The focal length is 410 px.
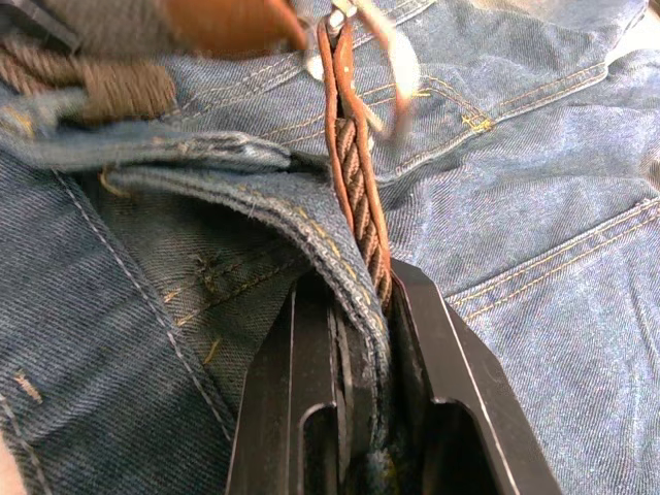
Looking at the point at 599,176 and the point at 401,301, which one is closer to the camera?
the point at 401,301

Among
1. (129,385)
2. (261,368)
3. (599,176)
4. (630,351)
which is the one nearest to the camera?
(261,368)

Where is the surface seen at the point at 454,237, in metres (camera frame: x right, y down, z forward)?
(0.040, -0.002, 0.130)

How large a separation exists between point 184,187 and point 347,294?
0.135 feet

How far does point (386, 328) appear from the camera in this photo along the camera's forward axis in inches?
2.69

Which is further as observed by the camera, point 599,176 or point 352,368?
point 599,176

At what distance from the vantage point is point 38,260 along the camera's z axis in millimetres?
90

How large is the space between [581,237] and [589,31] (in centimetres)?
15.5

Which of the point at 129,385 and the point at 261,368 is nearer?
the point at 261,368

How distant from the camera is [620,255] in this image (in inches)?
6.06

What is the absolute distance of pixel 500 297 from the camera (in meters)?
0.12

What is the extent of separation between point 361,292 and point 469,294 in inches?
2.53

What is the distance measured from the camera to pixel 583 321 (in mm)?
131

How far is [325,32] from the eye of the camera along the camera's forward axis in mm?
81

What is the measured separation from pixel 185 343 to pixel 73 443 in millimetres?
27

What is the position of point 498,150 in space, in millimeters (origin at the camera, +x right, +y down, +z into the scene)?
(69, -38, 163)

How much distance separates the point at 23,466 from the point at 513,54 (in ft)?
0.81

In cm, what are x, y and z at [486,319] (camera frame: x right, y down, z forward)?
(4.6, 2.2, 11.8)

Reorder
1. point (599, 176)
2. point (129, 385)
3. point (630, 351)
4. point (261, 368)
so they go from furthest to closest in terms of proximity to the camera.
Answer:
point (599, 176) → point (630, 351) → point (129, 385) → point (261, 368)

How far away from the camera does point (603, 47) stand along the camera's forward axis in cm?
22.3

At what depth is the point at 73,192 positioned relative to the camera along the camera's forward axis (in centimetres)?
10.0

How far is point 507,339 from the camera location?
0.12 metres

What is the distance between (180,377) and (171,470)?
1.8 centimetres
